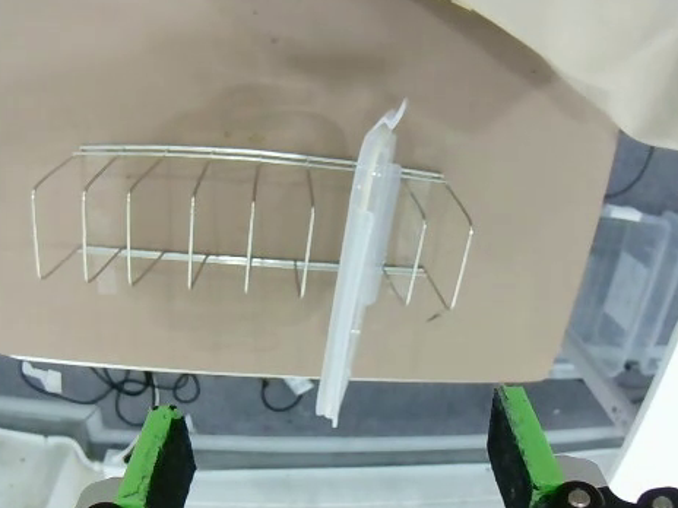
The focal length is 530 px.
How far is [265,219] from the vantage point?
1.436 feet

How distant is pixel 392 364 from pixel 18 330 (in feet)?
1.22

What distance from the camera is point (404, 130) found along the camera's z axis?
41.9 centimetres

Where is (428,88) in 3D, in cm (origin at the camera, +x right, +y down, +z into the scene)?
(7.1, -13.4, 40.9)

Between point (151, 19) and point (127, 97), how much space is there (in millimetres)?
65

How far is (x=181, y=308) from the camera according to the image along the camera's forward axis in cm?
46.0

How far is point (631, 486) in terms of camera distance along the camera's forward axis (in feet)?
2.10

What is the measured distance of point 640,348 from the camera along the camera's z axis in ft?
5.14

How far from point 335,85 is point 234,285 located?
0.622 ft

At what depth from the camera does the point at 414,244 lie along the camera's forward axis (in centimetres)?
45.7

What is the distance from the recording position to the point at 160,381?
5.210 feet

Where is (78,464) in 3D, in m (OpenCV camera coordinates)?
(-0.819, 0.640, 1.422)

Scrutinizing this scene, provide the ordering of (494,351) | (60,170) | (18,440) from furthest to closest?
(18,440)
(494,351)
(60,170)

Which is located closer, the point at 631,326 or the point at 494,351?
the point at 494,351

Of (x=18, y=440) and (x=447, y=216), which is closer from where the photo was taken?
(x=447, y=216)

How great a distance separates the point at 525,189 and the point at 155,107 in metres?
0.32

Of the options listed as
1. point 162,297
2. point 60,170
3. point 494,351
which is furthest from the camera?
point 494,351

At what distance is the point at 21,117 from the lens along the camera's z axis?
15.15 inches

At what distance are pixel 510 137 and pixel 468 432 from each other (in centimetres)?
153.8

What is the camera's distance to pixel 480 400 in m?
1.71

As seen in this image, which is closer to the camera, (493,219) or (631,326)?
(493,219)

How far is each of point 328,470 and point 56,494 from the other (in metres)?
0.88

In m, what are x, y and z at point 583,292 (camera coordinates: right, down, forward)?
(0.753, 0.111, 1.513)
